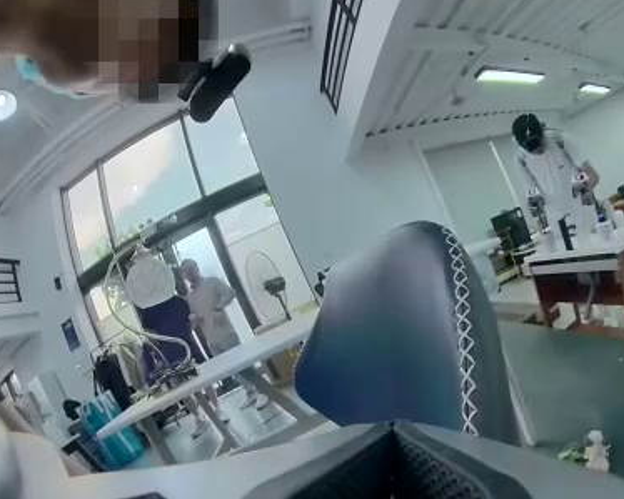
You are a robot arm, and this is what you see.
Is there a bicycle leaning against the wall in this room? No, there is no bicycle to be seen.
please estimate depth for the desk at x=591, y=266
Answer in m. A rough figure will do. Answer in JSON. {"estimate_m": 0.7}
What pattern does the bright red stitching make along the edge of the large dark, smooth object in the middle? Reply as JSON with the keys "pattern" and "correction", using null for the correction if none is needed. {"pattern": "criss-cross", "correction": "The stitching is white, not bright red."}
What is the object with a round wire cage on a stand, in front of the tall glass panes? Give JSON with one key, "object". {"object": "fan"}
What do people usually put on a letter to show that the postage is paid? A stamp
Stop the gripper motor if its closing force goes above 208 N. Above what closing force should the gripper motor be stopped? 208 N
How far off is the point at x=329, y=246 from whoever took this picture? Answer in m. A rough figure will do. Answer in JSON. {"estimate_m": 3.6}
